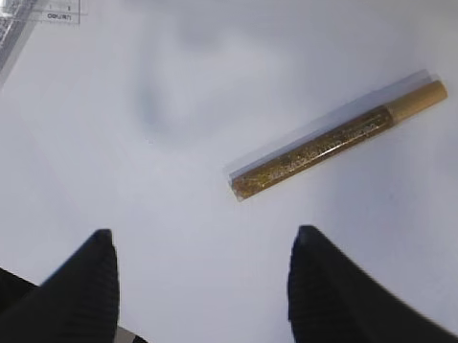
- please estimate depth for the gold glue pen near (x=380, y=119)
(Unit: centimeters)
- 26.3cm
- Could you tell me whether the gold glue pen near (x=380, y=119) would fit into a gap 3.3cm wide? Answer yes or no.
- yes
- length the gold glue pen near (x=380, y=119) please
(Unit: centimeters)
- 12.9cm
